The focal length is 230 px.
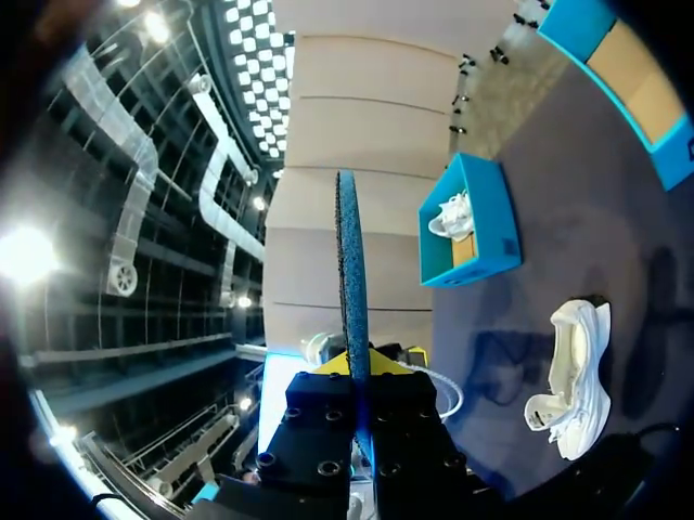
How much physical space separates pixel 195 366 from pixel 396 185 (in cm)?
576.7

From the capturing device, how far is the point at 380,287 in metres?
1.987

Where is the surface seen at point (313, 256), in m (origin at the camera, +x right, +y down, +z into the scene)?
(-0.413, -0.089, 1.926)

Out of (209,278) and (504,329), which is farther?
(209,278)

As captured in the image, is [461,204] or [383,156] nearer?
[461,204]

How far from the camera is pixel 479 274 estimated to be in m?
0.584

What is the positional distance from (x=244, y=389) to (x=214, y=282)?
11.798ft

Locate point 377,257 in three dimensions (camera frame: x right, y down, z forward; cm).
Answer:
(13.4, -8.0, 196.3)

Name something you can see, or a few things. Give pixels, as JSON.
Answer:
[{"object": "insole", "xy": [347, 282]}]

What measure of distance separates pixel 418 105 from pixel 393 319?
7.313 ft

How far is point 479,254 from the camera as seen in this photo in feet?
1.455

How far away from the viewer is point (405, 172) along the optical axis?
7.474ft

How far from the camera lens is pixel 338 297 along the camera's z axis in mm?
1967

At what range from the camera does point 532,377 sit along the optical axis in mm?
359

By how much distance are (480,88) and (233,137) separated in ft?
20.267

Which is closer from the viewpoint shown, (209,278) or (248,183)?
(209,278)

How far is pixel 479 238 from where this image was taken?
451mm

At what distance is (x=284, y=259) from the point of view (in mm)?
1914
